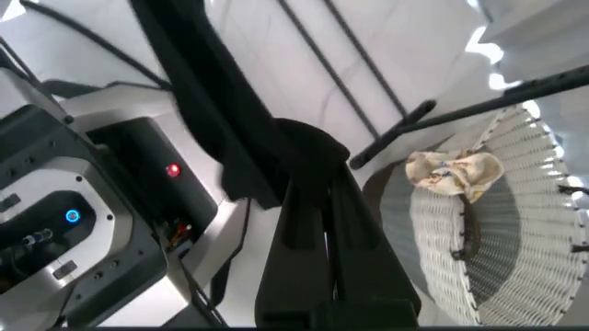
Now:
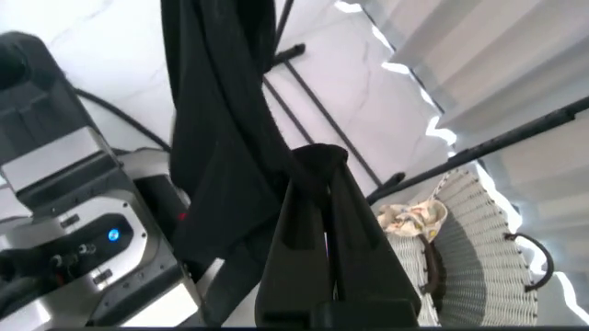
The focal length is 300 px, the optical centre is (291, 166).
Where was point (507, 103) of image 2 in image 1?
[588, 7]
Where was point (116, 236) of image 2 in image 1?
[76, 217]
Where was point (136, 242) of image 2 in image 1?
[101, 227]
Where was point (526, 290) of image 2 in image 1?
[574, 250]
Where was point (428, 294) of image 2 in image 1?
[461, 262]
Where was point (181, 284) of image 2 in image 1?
[167, 274]
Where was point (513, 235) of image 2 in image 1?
[572, 189]
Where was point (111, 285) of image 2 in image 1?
[79, 277]
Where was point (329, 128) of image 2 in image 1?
[348, 43]
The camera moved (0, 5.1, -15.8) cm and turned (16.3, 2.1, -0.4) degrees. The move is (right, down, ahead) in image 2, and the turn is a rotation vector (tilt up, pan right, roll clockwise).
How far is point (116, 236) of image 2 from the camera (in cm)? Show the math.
Same point in image 1: (76, 217)
Lens distortion: small
Corrected for the turn = (76, 217) rotated by (-16.3, -2.1, 0.4) degrees = (36, 313)
Disparity in x = 36 - 116 = -80 px
Pixels from centre = 36 - 291 = -255 px
Depth = (focal length * move right - pixels from centre * move ahead) / disparity = (300 * 0 - (-255) * (-15.8)) / (-80) = (0 - 4029) / (-80) = -4029 / (-80) = 50.4 cm
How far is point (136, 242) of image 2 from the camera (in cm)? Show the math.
Same point in image 1: (101, 227)
Lens distortion: small
Corrected for the turn = (101, 227) rotated by (-16.3, -2.1, 0.4) degrees = (62, 326)
Disparity in y = 326 - 242 = 84 px
Pixels from centre = 326 - 166 = 160 px
Depth = (focal length * move down - pixels from centre * move ahead) / disparity = (300 * 5.1 - 160 * (-15.8)) / 84 = (1530 - (-2528)) / 84 = 4058 / 84 = 48.3 cm
